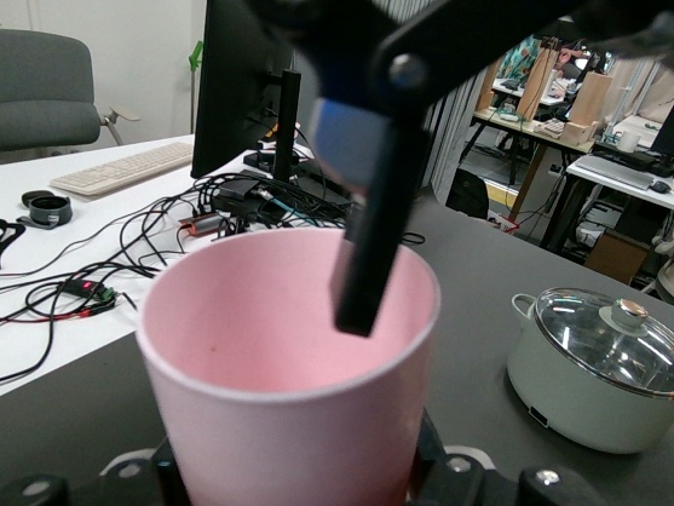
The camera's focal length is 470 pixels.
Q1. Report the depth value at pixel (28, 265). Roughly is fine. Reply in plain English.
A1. Depth: 0.81 m.

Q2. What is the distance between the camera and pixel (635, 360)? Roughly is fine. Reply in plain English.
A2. That's 0.64 m.

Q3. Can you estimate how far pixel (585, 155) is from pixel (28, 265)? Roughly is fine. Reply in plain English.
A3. Roughly 2.34 m.

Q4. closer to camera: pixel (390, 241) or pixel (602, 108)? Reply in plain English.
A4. Looks like pixel (390, 241).

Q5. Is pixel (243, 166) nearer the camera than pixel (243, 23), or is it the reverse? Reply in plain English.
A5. It's pixel (243, 23).

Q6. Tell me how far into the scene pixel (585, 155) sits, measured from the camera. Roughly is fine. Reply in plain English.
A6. Its depth is about 2.28 m.

